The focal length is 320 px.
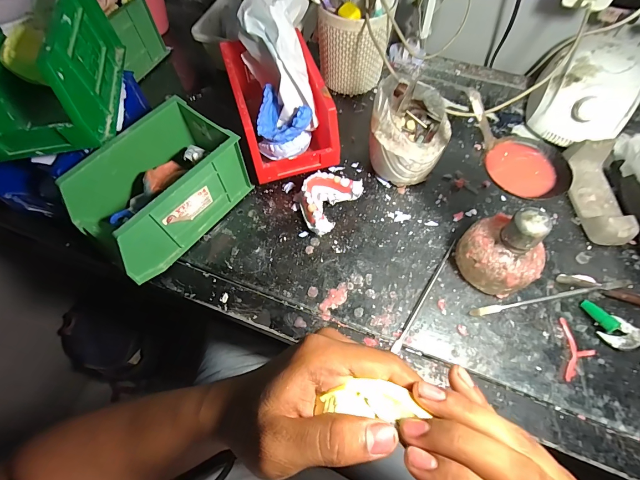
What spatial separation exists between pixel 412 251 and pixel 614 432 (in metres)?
0.236

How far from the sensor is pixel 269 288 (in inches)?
13.58

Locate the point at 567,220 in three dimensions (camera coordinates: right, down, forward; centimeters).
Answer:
(29.0, -2.2, 37.4)

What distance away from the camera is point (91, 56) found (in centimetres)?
30.9

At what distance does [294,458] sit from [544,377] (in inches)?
10.50

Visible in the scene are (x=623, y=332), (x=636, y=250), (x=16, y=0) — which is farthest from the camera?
(x=636, y=250)

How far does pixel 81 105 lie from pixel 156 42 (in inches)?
11.14

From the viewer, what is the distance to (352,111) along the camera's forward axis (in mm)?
460

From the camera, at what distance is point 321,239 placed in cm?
36.7

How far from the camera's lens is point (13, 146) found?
0.279 metres

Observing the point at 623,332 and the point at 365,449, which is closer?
the point at 365,449

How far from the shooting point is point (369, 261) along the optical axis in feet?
1.167

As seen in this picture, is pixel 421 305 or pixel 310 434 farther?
pixel 421 305

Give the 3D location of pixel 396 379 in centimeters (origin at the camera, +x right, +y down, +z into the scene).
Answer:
(4.5, 8.2, 18.7)

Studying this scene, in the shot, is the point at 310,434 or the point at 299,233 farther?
the point at 299,233

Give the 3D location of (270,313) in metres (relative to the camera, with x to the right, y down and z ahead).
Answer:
(-0.051, 0.077, 0.332)

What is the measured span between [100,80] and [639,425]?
1.972ft

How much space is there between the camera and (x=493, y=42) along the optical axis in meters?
0.496

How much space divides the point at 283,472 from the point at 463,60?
1.970 feet

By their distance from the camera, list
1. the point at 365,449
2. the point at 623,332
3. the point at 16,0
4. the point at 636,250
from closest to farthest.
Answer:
the point at 365,449 → the point at 16,0 → the point at 623,332 → the point at 636,250

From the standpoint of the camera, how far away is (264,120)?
0.371 m

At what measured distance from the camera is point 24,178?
13.93 inches

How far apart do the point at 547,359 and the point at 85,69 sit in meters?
0.517
